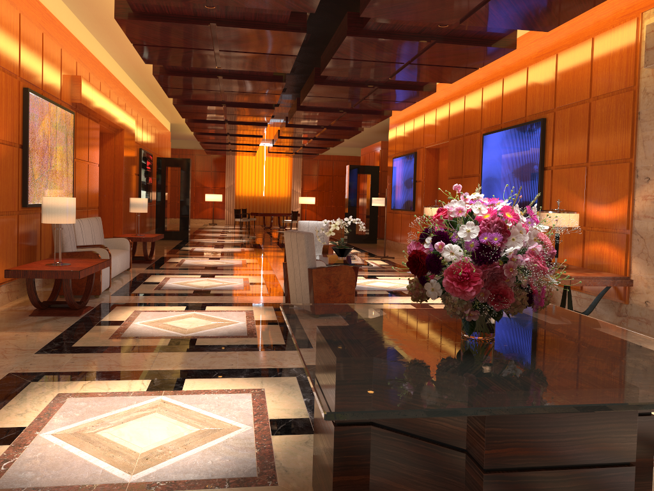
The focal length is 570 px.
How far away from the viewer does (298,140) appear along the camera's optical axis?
18.5m

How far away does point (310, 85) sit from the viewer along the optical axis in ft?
33.0

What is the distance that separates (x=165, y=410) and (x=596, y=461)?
98.9 inches

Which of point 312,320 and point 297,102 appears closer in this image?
point 312,320

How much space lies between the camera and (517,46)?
8983 millimetres

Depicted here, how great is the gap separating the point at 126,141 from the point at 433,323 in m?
11.3

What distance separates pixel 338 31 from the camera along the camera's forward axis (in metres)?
7.34

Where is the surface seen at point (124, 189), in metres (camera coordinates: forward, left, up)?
(12.45, 4.45, 0.73)

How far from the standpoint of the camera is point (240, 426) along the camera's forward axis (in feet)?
10.7

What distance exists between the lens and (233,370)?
432cm

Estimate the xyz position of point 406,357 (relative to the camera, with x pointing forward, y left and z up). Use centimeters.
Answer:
(208, -29, -49)

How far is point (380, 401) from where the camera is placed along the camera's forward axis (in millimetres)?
1602

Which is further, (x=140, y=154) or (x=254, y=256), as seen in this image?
(x=140, y=154)

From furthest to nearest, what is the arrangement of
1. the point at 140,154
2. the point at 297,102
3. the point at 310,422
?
1. the point at 140,154
2. the point at 297,102
3. the point at 310,422

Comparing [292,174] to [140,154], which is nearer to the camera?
[140,154]

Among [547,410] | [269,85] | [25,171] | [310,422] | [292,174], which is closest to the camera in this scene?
[547,410]

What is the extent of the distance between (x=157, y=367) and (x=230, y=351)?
685 mm

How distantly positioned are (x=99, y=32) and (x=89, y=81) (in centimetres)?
91

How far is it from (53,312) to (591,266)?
20.6 feet

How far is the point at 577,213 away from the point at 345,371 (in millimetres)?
5408

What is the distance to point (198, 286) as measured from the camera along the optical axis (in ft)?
27.4

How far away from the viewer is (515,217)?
222cm

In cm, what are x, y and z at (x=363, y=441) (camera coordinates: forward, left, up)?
(209, -13, -81)
